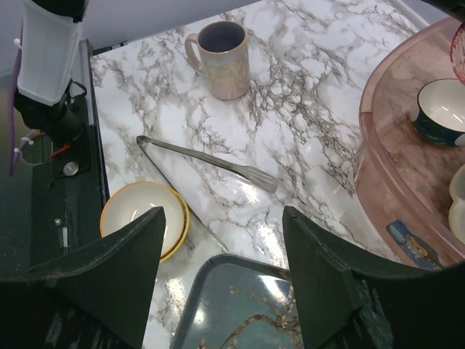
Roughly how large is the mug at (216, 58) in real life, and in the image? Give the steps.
Physical size ≈ 13.2 cm
Endpoints: (215, 23), (219, 98)
Apparent size = √((219 - 215)² + (98 - 23)²) = 75 px
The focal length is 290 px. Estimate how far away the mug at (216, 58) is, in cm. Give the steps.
Depth = focal length × physical size / apparent size = 290 × 13.2 / 75 = 51.0 cm
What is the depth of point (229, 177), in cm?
48.8
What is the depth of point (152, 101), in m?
0.59
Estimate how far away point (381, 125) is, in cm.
50.3
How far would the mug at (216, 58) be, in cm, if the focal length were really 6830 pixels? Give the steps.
Depth = focal length × physical size / apparent size = 6830 × 13.2 / 75 = 1202.1 cm
